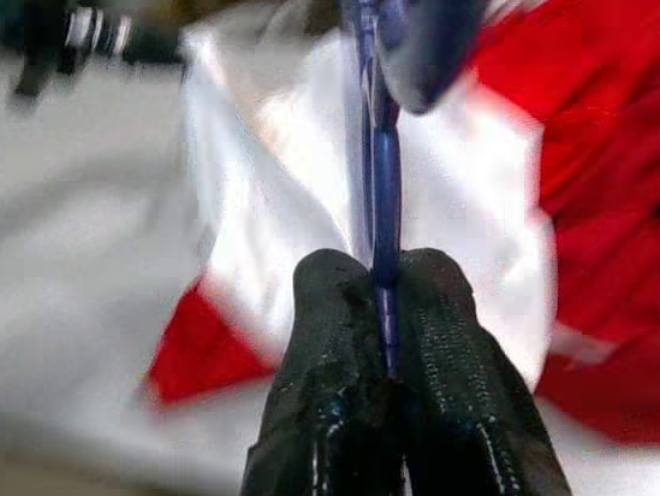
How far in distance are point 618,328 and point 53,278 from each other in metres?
0.337

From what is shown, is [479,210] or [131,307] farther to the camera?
[131,307]

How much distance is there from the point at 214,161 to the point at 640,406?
0.249 m

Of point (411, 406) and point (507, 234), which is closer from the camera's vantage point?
point (411, 406)

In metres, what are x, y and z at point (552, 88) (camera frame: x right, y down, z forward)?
(0.132, -0.095, 0.280)

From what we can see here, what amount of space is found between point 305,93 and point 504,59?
0.476ft

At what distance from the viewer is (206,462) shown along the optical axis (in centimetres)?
22.4

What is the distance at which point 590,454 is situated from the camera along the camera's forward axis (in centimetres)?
21.0

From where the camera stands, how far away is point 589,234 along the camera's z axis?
0.221 m

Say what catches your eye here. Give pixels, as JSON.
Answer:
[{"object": "blue hanger", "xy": [381, 166]}]

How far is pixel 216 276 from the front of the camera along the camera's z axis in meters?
0.269

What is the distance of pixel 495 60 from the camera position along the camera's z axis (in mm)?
327

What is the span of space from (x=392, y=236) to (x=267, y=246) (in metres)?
0.176

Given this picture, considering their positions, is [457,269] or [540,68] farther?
[540,68]

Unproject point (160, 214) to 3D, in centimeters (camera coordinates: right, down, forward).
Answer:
(-13.6, -2.6, 39.4)

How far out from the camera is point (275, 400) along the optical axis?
6.4 centimetres

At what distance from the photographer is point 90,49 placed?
29.5cm

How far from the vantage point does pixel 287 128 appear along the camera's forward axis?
27.4 centimetres
